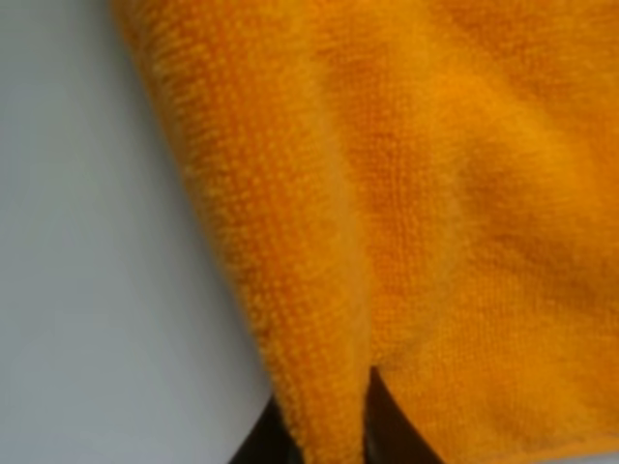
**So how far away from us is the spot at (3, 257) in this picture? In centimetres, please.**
12.2 centimeters.

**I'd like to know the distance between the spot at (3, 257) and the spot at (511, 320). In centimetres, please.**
11.0 centimeters.

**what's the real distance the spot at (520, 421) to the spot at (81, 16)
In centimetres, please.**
12.8 centimeters.

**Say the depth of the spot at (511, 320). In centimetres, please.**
13.5 centimeters.

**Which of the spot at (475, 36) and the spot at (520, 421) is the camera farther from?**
The spot at (520, 421).

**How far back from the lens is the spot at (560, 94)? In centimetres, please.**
11.9 centimeters.

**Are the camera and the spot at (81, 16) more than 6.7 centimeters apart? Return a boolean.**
True

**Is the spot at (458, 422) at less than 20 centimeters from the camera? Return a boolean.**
True

